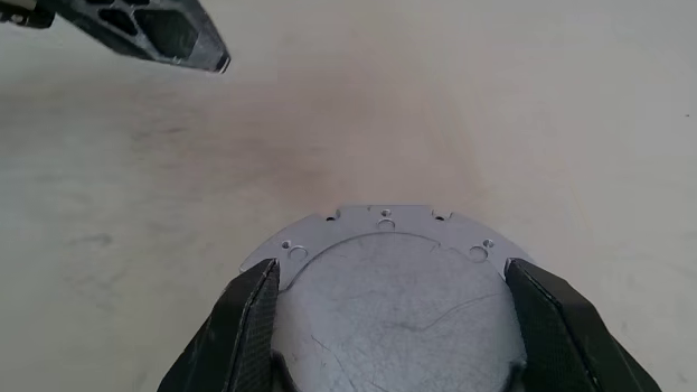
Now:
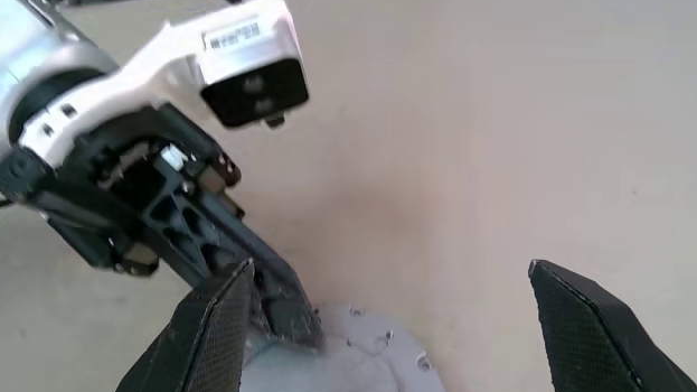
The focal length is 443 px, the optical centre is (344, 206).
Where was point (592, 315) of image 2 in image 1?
on the gripper
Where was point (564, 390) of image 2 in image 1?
on the gripper
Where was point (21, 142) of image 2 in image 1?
out of view
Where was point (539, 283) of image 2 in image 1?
on the gripper
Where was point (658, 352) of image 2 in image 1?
on the gripper
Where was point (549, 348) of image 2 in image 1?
on the gripper
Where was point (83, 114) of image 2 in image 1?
out of view
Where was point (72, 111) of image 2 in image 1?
out of view
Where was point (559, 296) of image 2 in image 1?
on the gripper
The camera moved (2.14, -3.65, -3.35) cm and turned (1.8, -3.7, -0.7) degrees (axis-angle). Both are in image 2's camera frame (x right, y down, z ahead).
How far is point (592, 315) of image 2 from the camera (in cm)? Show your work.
In image 1: it moves with the camera, so can't triangulate
Estimated depth ≈ 7.7 cm
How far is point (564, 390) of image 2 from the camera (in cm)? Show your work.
In image 1: it moves with the camera, so can't triangulate
Estimated depth ≈ 8.4 cm
